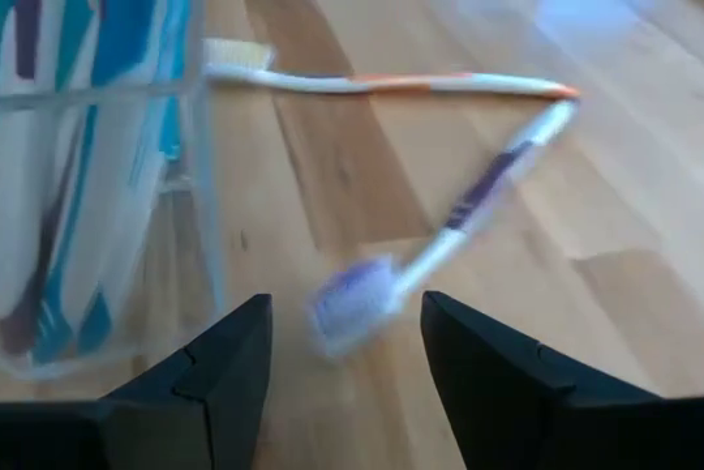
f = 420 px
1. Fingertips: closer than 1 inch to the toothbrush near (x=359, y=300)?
yes
